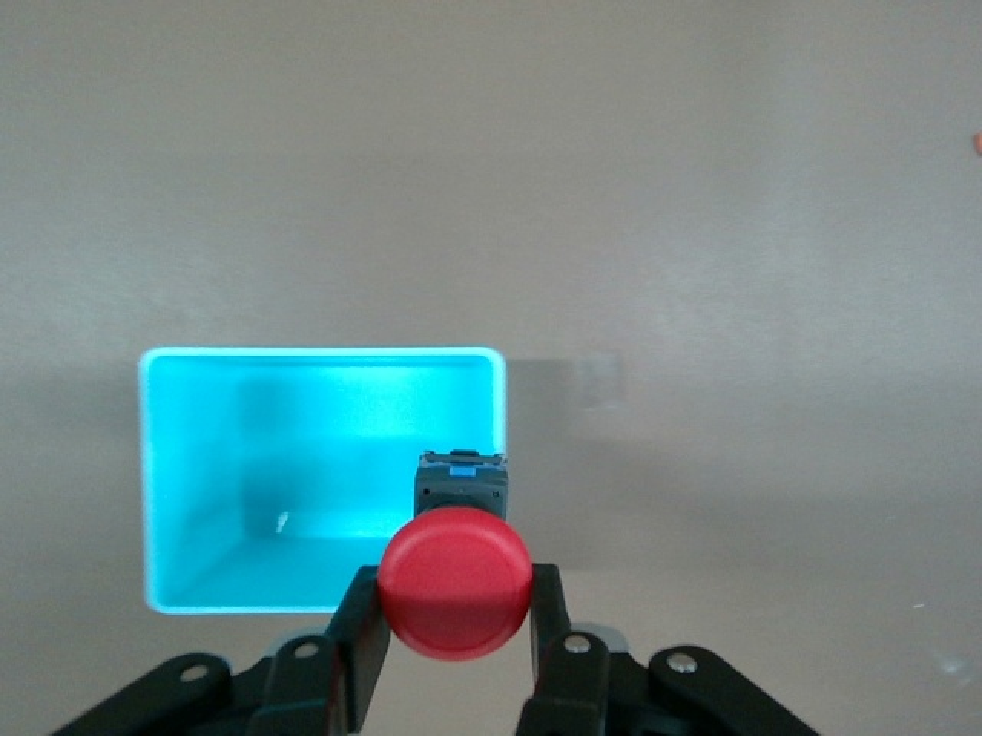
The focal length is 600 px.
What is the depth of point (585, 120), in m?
0.30
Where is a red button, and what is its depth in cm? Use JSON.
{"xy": [454, 571], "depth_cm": 14.2}
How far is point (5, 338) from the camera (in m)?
0.30
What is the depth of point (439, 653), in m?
0.14
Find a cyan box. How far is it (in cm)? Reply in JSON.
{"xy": [281, 451], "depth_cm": 30.4}
